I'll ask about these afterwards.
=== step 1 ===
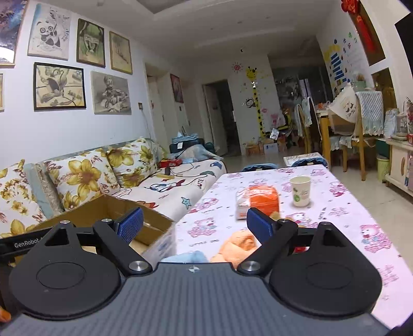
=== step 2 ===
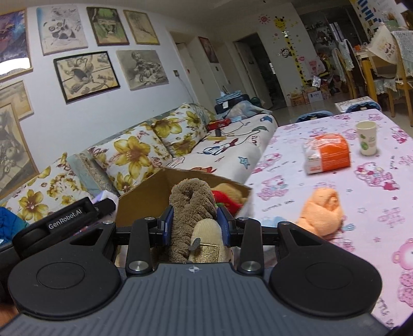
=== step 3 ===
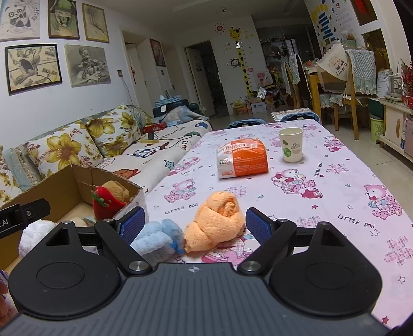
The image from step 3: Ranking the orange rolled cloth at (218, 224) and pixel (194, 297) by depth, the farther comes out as the orange rolled cloth at (218, 224).
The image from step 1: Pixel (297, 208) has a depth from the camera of 19.0 inches.
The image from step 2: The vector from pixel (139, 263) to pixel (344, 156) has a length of 14.4 inches.
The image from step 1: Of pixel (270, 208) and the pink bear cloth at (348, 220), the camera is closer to the pink bear cloth at (348, 220).
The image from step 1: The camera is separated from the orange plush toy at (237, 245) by 12.3 inches.
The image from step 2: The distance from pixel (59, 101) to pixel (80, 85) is 8.5 inches.
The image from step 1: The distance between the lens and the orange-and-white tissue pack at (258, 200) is 18.7 inches.
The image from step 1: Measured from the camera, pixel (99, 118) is 68.7 inches away.
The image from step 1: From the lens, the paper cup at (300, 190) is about 18.8 inches away.
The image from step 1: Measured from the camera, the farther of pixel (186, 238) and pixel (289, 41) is pixel (289, 41).
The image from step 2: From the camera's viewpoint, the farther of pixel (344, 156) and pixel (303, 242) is pixel (344, 156).
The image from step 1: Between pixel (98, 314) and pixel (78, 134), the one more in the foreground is pixel (98, 314).
